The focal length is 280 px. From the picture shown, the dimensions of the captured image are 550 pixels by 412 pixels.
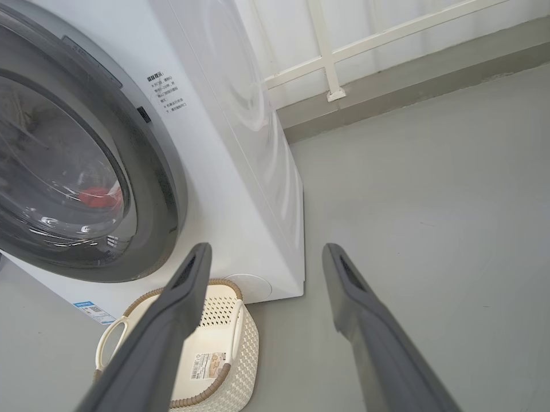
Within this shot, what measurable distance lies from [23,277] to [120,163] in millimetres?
1398

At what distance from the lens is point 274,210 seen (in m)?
0.526

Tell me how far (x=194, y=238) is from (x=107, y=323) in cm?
49.5

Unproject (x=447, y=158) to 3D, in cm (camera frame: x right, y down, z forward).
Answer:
(45.7, -12.7, 77.5)

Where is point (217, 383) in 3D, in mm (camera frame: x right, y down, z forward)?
(-81, 247, 386)

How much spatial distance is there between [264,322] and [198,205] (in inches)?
12.45

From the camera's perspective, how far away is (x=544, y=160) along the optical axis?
64.7cm

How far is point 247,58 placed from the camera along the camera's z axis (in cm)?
59.4

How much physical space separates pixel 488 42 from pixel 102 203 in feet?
4.438

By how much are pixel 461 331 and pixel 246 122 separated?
0.492 meters

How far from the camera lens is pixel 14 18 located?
246 millimetres

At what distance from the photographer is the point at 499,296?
483 mm

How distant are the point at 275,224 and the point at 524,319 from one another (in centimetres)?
41.4

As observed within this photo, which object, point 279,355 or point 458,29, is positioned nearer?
point 279,355

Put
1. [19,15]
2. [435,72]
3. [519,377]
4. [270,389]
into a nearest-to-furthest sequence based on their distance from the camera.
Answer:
1. [19,15]
2. [519,377]
3. [270,389]
4. [435,72]

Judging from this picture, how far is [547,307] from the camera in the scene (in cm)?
44.4

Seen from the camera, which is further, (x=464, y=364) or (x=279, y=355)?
(x=279, y=355)

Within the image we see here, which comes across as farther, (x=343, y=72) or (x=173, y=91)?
(x=343, y=72)

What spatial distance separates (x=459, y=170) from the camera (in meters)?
0.727

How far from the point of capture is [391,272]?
0.588m

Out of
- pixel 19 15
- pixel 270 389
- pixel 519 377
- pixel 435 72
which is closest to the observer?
pixel 19 15

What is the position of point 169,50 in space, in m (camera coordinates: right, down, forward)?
(-0.117, -0.173, 0.302)

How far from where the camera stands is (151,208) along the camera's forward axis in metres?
0.391
